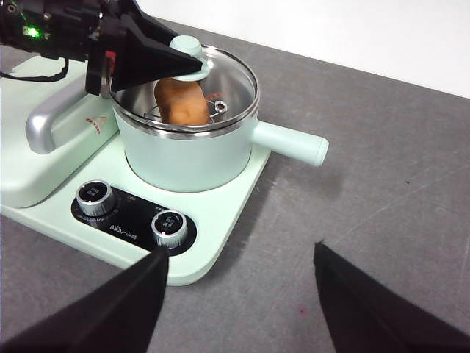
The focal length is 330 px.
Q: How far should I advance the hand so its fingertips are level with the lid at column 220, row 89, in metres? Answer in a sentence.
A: The axial distance from the jaws to the lid at column 220, row 89 is 0.301 metres.
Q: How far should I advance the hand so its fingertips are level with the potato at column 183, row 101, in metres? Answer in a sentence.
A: The axial distance from the jaws to the potato at column 183, row 101 is 0.250 metres.
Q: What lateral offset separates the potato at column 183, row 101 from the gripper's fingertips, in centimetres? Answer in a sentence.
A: Centering the tool tip on the potato at column 183, row 101 calls for a sideways translation of 6.1 centimetres to the left.
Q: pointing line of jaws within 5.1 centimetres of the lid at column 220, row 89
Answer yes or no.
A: Yes
